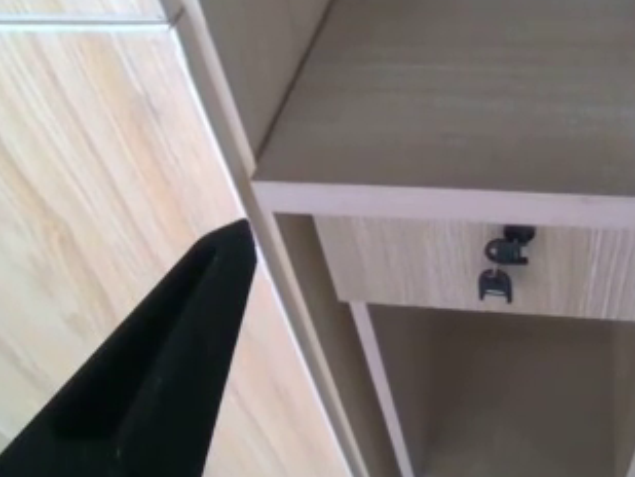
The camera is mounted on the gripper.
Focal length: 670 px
Which of the spot at column 611, row 383 or the spot at column 527, row 138 is the shorter distance from the camera?

spot at column 527, row 138

Between the drawer located at column 520, row 276 and the spot at column 288, row 453, which is at greater depth?

spot at column 288, row 453

For this image, is the camera closer to the spot at column 574, row 266 or not, when compared with the spot at column 17, row 276? (yes/no)

yes

The spot at column 574, row 266 is how far from the drawer located at column 520, row 276 (mm)? Number only.

40

between the spot at column 574, row 202 and the spot at column 40, row 214 which is further from camera

spot at column 40, row 214

